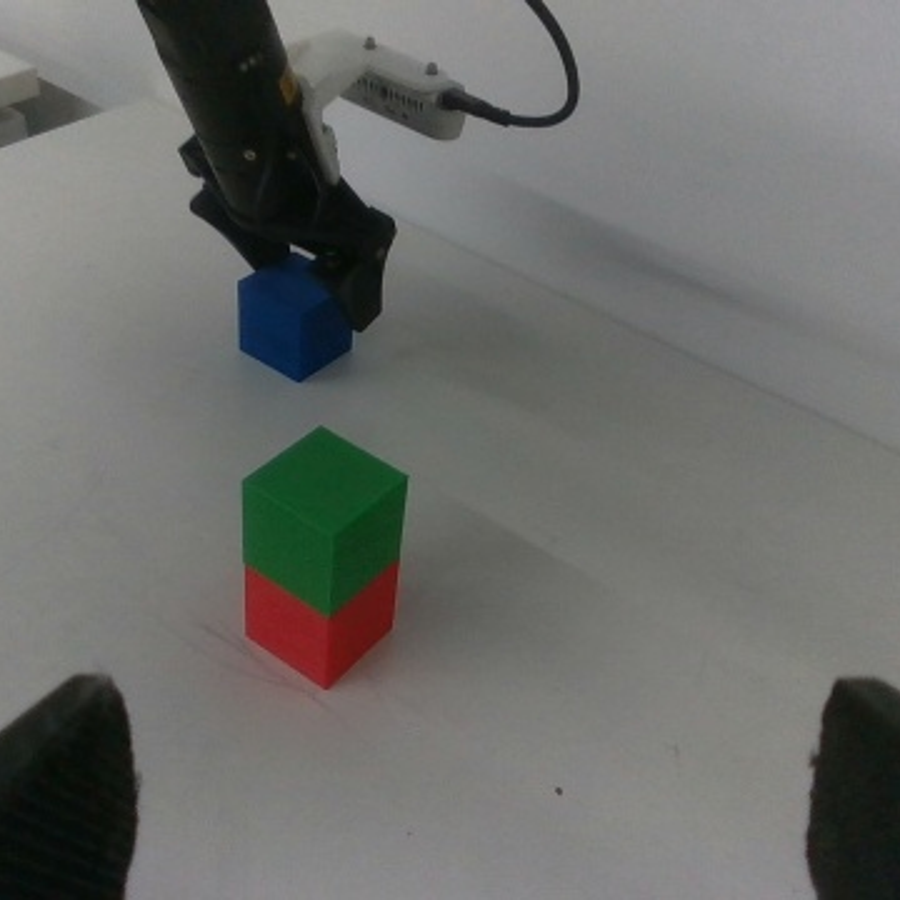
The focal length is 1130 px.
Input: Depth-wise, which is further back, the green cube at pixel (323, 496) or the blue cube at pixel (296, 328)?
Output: Probably the blue cube.
